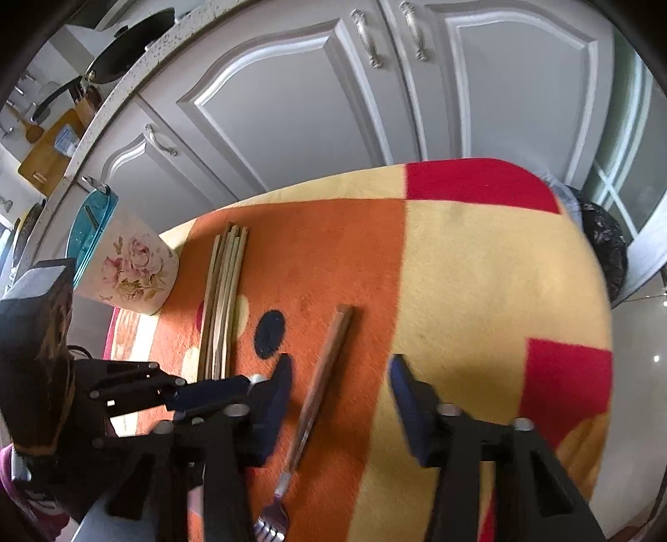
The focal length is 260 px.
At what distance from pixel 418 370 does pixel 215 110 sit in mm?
506

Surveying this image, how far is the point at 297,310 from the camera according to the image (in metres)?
0.180

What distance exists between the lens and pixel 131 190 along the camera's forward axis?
0.505 metres

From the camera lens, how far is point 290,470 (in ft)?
0.437

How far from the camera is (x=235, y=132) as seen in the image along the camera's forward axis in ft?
1.294

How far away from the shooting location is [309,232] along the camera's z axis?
0.204 m

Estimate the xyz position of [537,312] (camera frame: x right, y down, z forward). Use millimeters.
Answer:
(121, 10, 120)

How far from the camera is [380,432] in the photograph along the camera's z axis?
13.0cm

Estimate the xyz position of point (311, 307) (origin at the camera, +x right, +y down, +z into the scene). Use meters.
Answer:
(-0.017, 0.008, 0.177)

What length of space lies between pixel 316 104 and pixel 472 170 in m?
0.318

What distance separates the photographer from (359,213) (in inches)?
7.57

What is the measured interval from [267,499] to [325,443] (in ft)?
0.215

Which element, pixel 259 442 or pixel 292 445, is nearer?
pixel 259 442

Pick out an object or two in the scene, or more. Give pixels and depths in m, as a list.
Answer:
- wooden-handled fork [321, 384]: 0.149 m
- floral cup [134, 267]: 0.200 m

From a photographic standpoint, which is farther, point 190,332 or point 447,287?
point 190,332

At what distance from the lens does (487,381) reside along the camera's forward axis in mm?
119

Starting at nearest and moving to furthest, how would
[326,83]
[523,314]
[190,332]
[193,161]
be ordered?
[523,314]
[190,332]
[326,83]
[193,161]

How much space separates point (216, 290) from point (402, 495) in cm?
21.3
